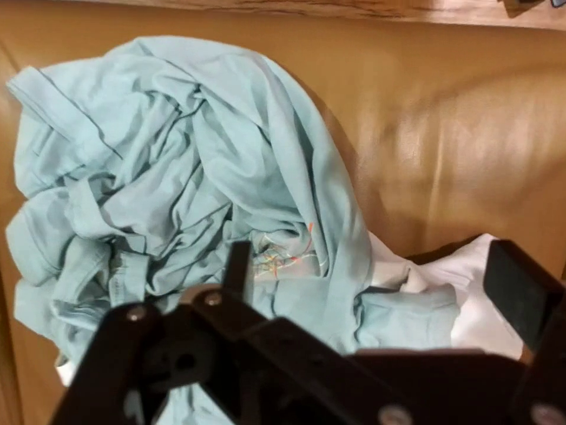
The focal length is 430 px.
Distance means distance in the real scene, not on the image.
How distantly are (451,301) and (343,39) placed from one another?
235 mm

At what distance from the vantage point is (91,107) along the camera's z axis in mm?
340

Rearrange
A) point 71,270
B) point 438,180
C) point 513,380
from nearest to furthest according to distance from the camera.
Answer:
point 513,380 < point 71,270 < point 438,180

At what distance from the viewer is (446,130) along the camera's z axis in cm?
38.2

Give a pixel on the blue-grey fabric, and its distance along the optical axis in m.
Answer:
(175, 147), 0.319 m

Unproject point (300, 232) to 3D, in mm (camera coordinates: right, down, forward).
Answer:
(13, 15, 313)

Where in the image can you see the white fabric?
(480, 290)

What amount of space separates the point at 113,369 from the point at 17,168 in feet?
1.048

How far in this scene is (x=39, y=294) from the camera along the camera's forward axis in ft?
1.201

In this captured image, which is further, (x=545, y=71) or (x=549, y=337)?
(x=545, y=71)

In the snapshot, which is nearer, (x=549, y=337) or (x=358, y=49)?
(x=549, y=337)

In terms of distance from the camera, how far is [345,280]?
11.93 inches

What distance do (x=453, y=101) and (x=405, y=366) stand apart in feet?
1.124

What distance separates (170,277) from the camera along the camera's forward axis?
0.331m

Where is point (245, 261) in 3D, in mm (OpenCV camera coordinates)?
(-12, 16, 139)

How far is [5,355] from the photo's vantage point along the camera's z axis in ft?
1.484

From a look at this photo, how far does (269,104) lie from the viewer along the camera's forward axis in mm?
318

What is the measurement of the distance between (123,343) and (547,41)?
0.466 metres

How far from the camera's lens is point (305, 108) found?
334 millimetres
